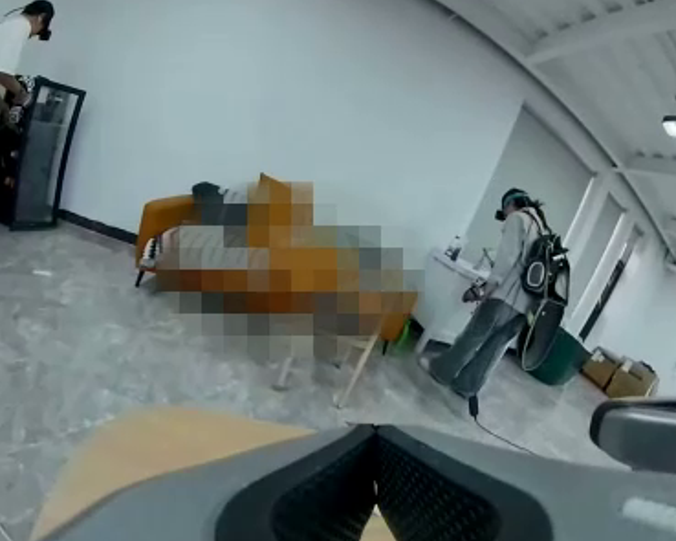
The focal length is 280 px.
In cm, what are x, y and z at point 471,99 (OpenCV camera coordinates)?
(110.7, -149.0, 201.7)

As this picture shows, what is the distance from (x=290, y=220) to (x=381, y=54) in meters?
1.475

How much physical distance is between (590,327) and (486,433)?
391.9 centimetres

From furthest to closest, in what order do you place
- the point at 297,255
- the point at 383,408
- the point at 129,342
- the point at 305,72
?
the point at 305,72, the point at 297,255, the point at 383,408, the point at 129,342

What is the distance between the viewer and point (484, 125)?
2101 millimetres

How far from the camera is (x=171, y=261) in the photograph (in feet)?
4.760

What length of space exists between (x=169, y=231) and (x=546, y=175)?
11.258 ft

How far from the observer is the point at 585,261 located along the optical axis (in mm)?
2929

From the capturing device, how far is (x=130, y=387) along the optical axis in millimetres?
920

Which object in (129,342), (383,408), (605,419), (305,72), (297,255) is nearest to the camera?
(605,419)

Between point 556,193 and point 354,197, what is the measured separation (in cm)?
235.2

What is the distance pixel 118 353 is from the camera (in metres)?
1.046

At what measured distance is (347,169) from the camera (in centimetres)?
208.3

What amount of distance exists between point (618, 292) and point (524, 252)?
4009 millimetres

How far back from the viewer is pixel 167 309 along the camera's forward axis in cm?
148.9

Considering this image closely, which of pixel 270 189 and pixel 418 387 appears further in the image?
pixel 270 189

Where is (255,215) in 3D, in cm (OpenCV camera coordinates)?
(-57.4, -38.3, 190.6)

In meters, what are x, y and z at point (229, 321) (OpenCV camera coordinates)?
(-0.656, 0.303, 1.625)

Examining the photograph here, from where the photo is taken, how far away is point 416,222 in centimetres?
229.4

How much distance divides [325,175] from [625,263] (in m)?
4.958

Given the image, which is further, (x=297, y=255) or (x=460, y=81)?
(x=460, y=81)

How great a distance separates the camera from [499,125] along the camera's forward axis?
2112 mm

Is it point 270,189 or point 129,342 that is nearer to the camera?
point 129,342
